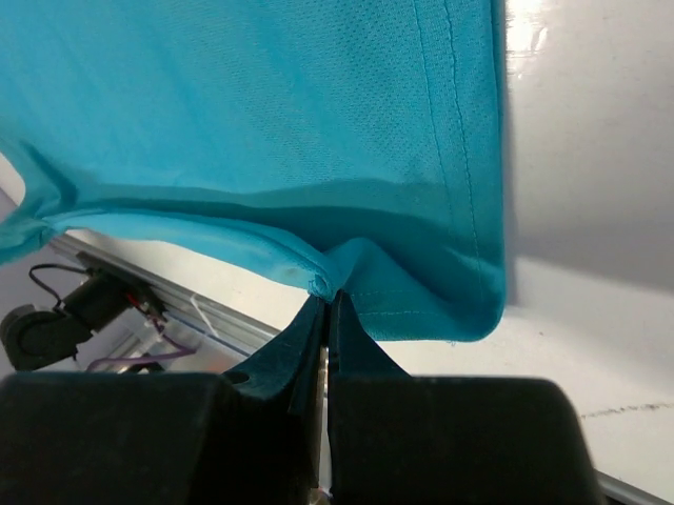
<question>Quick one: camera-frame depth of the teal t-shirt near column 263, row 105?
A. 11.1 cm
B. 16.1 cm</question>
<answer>B. 16.1 cm</answer>
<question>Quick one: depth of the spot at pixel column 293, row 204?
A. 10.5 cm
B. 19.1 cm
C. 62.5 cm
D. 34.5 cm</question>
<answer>B. 19.1 cm</answer>
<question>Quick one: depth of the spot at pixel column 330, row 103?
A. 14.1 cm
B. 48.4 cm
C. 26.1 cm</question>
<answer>A. 14.1 cm</answer>
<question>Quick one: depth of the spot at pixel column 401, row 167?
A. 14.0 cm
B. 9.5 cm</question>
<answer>A. 14.0 cm</answer>
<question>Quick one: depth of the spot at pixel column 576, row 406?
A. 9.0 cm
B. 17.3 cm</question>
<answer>B. 17.3 cm</answer>
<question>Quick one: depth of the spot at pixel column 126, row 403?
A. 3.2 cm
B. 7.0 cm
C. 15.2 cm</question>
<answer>A. 3.2 cm</answer>
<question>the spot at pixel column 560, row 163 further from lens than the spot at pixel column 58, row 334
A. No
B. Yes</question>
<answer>A. No</answer>
